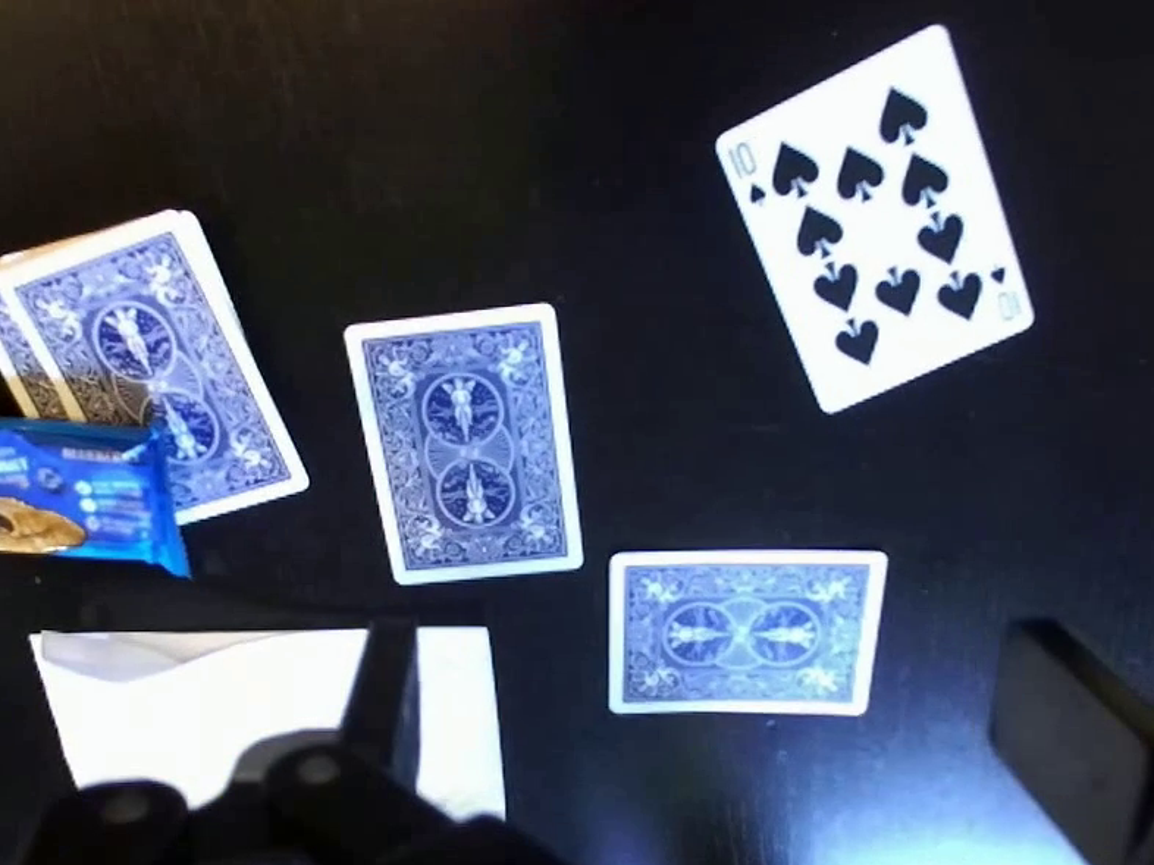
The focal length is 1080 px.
Give me the range from the camera to the blue-backed card at pixel (743, 626). Round it.
Answer:
approx. 37 centimetres
What is the real-world size of the blue-backed card at pixel (743, 626) at its longest? Round it.
Answer:
approx. 9 centimetres
